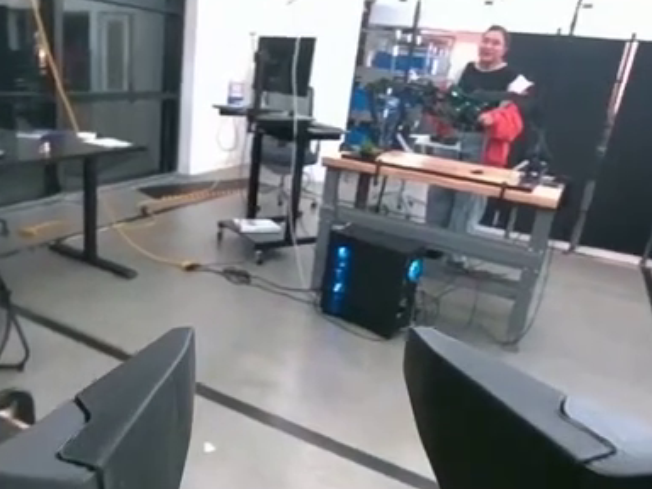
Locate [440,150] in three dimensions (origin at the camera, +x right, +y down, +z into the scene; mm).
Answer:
(668, -561, 3394)

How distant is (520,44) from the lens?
451.0 centimetres

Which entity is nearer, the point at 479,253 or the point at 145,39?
the point at 479,253

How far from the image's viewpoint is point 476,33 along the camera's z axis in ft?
12.84

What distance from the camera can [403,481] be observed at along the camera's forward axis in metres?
1.97

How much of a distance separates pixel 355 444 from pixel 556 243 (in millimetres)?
3401

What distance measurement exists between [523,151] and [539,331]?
1.05 m

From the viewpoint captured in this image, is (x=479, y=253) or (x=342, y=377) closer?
(x=342, y=377)

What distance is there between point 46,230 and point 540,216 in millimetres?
3138

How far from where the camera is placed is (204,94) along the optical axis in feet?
17.63

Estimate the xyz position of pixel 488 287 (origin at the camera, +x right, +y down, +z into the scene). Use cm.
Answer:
(90.1, 24.5, 323.9)

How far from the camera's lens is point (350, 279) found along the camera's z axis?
3072 millimetres

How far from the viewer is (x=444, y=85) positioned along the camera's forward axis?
12.359 ft

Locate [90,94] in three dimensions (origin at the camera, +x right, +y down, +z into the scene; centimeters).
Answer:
(-200.7, -128.7, 449.1)

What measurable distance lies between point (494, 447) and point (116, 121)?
524.9 centimetres

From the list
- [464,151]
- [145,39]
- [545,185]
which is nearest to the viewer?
[545,185]

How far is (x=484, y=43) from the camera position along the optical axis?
362.7 centimetres

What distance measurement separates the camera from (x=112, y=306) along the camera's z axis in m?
2.87

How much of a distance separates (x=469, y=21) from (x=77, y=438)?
4.24m

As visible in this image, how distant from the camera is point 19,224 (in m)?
3.67

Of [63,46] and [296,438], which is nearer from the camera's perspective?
[296,438]

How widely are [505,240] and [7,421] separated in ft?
9.41

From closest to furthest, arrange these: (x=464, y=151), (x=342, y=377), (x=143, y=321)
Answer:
1. (x=342, y=377)
2. (x=143, y=321)
3. (x=464, y=151)
